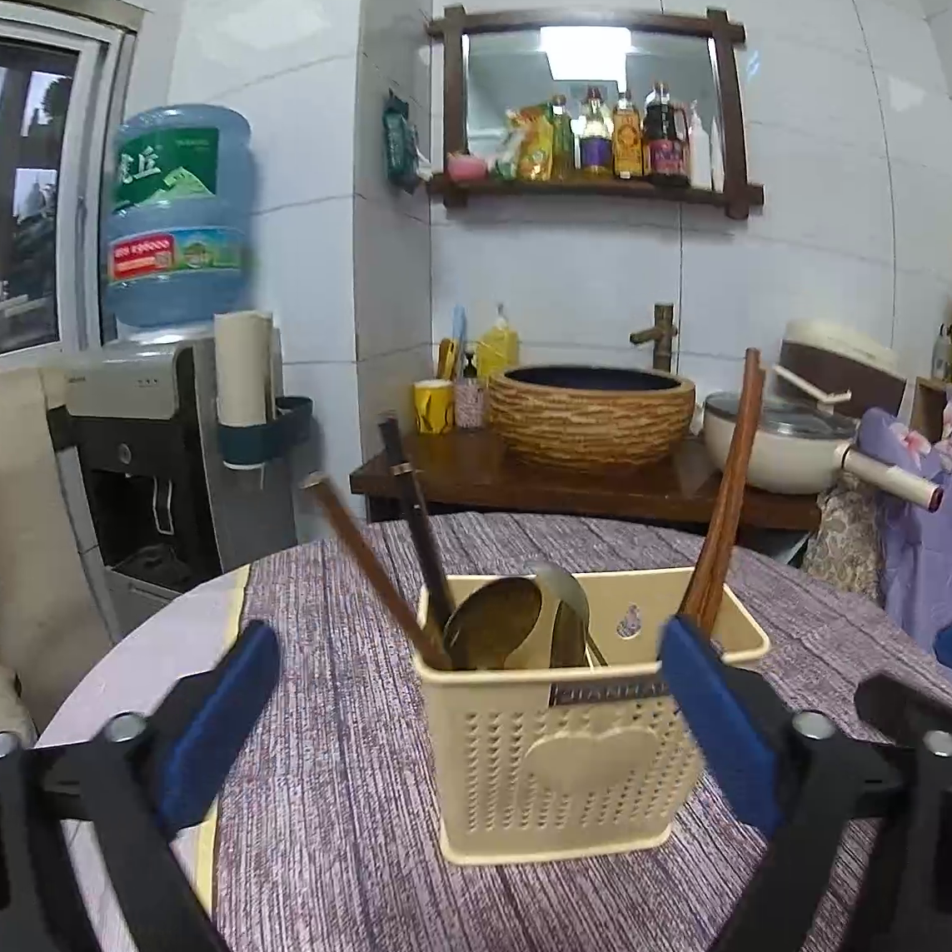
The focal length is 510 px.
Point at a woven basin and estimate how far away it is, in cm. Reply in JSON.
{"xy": [559, 415], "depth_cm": 77.3}
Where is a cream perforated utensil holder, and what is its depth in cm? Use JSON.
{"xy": [554, 765], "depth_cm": 18.8}
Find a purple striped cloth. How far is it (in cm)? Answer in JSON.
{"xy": [336, 896], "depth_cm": 19.6}
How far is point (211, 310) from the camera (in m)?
0.745
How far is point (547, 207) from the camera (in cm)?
104.7
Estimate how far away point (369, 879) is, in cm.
21.0
